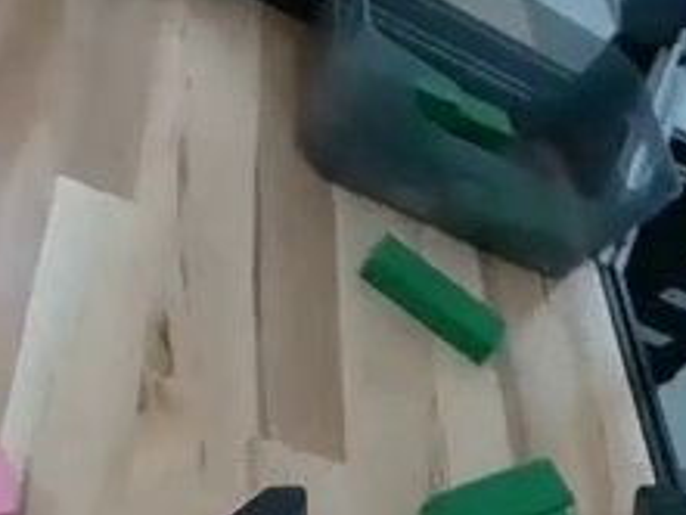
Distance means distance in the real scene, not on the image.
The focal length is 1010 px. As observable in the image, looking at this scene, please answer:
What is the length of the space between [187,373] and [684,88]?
0.39 metres

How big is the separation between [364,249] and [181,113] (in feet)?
0.36

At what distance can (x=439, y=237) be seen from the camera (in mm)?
540

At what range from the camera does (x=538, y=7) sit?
627 mm

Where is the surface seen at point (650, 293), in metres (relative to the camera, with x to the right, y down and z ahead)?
(0.237, 0.028, 0.767)

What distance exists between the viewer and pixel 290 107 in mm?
544

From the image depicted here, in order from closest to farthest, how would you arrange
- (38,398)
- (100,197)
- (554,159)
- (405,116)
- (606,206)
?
(38,398)
(100,197)
(405,116)
(606,206)
(554,159)

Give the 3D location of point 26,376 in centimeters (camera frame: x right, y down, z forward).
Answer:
(-10.9, 4.2, 35.0)

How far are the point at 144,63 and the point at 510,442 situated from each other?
25.3 cm

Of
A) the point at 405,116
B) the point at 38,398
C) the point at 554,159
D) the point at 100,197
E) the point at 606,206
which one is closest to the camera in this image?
the point at 38,398

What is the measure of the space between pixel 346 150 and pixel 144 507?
0.23 m

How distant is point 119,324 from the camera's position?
1.269 feet

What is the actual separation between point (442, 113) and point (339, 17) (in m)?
0.07

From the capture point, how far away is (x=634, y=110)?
2.009 ft

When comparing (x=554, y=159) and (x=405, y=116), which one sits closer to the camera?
(x=405, y=116)

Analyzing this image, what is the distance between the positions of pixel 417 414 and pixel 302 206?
0.12m

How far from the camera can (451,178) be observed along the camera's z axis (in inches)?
20.67

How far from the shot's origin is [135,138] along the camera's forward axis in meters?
0.46

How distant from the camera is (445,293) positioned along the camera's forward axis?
48.6cm

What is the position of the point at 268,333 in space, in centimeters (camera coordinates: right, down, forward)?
(-3.1, 3.3, 42.6)

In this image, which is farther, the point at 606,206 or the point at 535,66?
the point at 535,66

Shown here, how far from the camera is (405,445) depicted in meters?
0.42

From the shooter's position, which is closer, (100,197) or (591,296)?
(100,197)
